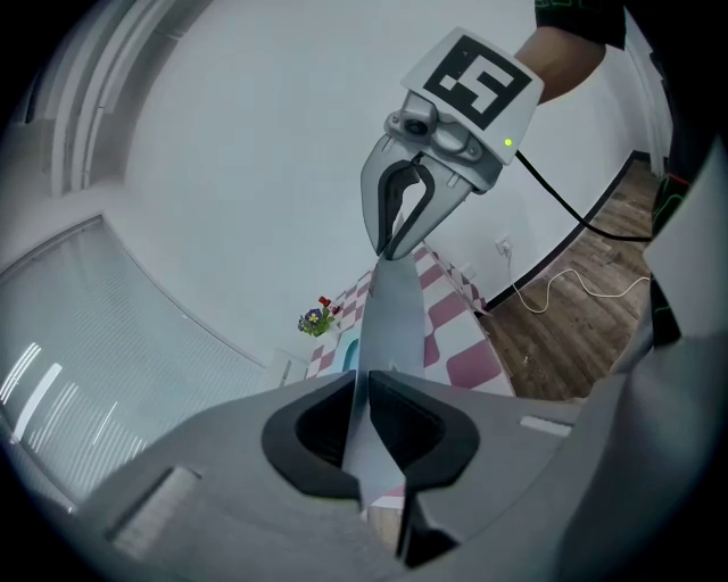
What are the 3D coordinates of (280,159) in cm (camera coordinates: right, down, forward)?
(-33.5, -52.9, 56.1)

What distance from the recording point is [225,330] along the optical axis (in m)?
0.81

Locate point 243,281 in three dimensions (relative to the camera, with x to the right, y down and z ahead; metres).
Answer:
(-0.682, -0.045, 0.871)

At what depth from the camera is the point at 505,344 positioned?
76.7cm

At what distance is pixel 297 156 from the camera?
55.8cm

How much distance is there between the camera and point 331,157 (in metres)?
0.56

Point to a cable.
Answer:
(570, 271)

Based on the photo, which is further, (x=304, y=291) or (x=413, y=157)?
(x=304, y=291)

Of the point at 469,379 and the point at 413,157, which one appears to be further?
the point at 469,379

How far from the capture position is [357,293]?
75.2cm

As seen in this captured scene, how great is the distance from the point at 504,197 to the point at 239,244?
4.299 ft

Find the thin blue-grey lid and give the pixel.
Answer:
(391, 306)

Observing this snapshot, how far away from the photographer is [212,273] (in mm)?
843

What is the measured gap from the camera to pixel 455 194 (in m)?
0.12

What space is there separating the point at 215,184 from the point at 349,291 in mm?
853

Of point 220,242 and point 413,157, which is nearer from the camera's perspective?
point 413,157

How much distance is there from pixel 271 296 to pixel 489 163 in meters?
1.05

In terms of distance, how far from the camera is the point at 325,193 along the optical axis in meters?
0.64

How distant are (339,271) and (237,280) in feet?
2.03
